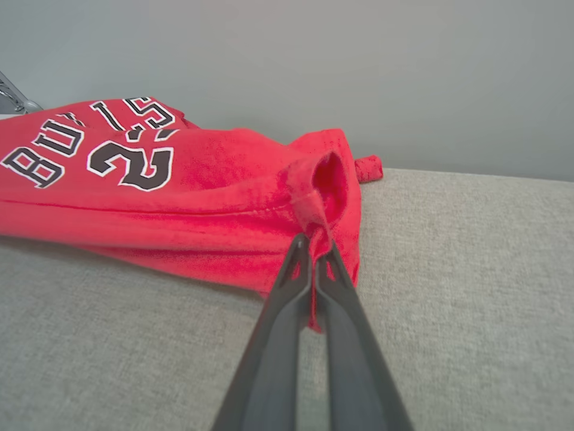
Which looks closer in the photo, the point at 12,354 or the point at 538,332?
the point at 538,332

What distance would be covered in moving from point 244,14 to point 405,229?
0.264 metres

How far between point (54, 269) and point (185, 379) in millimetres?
116

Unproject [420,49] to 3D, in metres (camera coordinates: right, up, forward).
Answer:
(0.124, 0.155, 0.265)

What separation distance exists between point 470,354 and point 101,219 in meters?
0.199

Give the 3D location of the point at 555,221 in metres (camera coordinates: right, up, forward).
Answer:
(0.156, -0.003, 0.160)

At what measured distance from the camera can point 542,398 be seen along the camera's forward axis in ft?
0.357

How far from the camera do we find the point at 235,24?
29.9 cm

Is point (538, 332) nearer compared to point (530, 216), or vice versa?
point (538, 332)

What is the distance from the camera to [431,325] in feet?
0.435

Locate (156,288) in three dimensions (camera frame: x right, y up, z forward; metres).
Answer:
(-0.072, -0.040, 0.164)

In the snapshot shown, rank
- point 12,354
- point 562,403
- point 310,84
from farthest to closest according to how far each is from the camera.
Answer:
point 310,84 > point 12,354 > point 562,403

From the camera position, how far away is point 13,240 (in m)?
0.203

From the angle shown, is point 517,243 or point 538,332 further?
point 517,243

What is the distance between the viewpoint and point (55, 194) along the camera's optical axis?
189mm

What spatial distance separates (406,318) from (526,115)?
272 mm

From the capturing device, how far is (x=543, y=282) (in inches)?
5.40

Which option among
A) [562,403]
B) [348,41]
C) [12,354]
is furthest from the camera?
[348,41]

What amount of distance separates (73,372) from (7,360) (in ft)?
0.137

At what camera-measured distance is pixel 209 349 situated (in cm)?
13.9

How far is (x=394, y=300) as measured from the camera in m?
0.142

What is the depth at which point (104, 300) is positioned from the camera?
16.4 cm

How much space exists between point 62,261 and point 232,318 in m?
0.121
